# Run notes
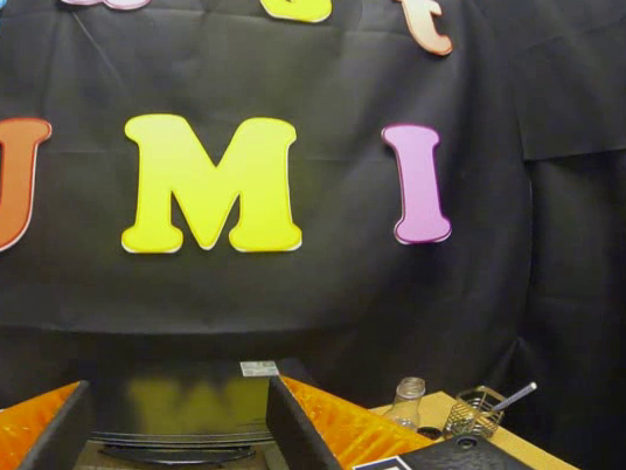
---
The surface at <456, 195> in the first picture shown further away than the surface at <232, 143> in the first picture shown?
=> Yes
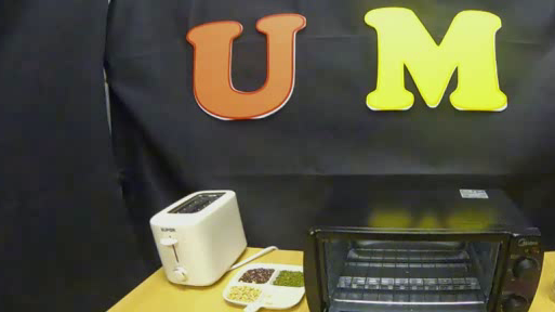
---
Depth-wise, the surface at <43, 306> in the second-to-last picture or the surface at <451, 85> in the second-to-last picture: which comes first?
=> That's the surface at <43, 306> in the second-to-last picture.
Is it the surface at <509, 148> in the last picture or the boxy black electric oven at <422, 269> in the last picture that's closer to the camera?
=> That would be the boxy black electric oven at <422, 269> in the last picture.
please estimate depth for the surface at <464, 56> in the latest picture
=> Estimated at 27.8 in.
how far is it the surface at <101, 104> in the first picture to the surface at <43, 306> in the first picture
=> Somewhere around 17.8 in.
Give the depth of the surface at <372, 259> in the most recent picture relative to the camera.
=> 23.8 in or so.
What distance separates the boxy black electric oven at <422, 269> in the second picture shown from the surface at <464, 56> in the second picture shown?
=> It comes to 22.2 in.
